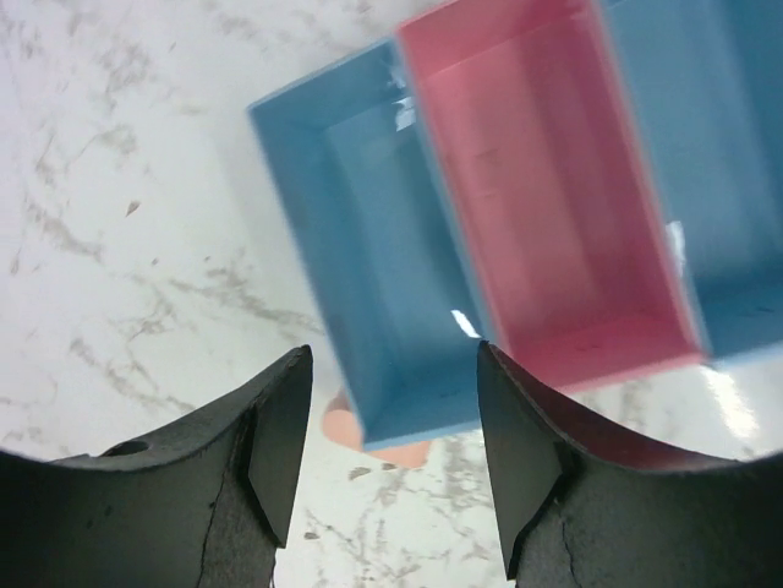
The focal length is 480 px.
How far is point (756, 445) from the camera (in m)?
0.26
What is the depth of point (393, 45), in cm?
19.7
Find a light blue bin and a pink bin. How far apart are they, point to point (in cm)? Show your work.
Light blue bin: pixel (349, 158), depth ≈ 27.7 cm
Pink bin: pixel (518, 88), depth ≈ 25.1 cm
Gap across the image ≈ 9.6 cm
Depth gap = 27.7 - 25.1 = 2.6 cm
Total distance = sqrt(gap across the image^2 + depth gap^2) = sqrt(9.6^2 + 2.6^2) = 9.9 cm
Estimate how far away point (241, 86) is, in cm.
28.6
